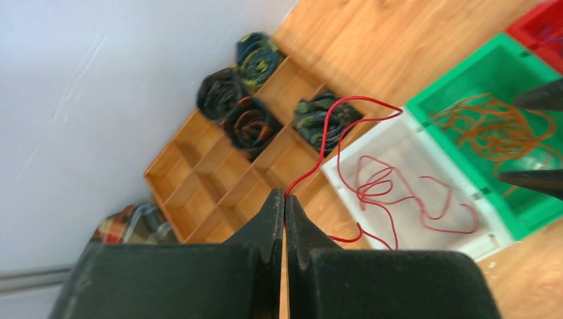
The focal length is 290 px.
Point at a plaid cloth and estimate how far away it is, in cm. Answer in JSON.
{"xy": [259, 54], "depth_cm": 49.3}
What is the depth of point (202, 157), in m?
0.537
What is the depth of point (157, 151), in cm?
53.9
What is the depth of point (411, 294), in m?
0.031
